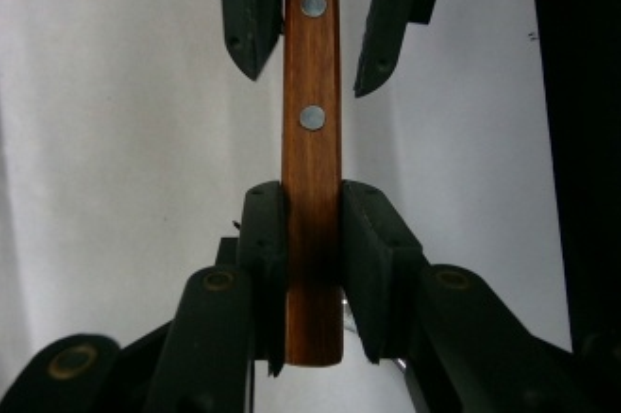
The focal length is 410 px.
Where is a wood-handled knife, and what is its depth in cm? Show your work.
Pixel: (312, 149)
Endpoints: (282, 164), (340, 163)
Apparent size = √((340 - 282)² + (164 - 163)²) = 58 px
Actual size ≈ 1.2 cm
Depth = focal length · actual size / apparent size = 410 · 1.2 / 58 = 8.5 cm
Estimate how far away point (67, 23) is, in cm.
17.5
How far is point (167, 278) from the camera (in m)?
0.166
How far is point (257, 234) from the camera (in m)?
0.074
